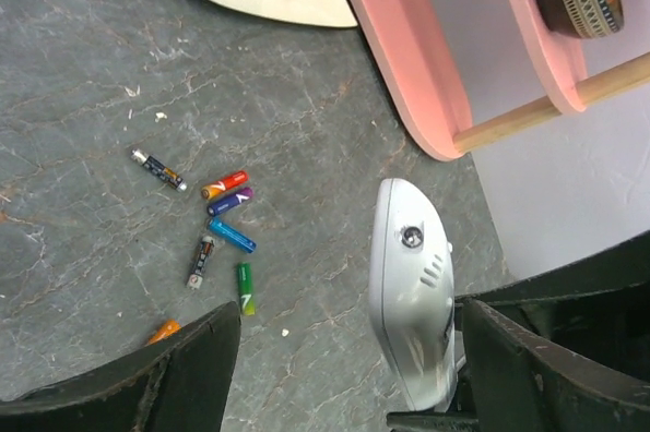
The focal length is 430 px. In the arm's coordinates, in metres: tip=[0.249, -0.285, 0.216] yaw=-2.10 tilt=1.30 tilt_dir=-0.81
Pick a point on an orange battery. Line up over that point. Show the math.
Orange battery: pixel (238, 178)
Where the gripper would land: (349, 314)
Gap right in the image ≈ 0.054 m (as if seen from straight overhead; perspective puts the point's pixel left of the landing spot)
Gap up in the image ≈ 0.149 m
Image right, in the arm's axes = (cos(yaw), sin(yaw)) = (cos(-2.10), sin(-2.10)) = (-0.505, -0.863)
Image up, in the arm's axes = (-sin(yaw), cos(yaw)) = (0.863, -0.505)
Move = gap right * image right + gap up * image up = 0.054 * (-0.505, -0.863) + 0.149 * (0.863, -0.505) = (0.101, -0.122) m
New position = tip + move = (0.249, -0.285) + (0.101, -0.122) = (0.350, -0.407) m
Length of the move = sqrt(0.101^2 + (-0.122)^2) = 0.158 m
Lined up before moving (within 0.02 m)? 0.158 >= 0.02, so no
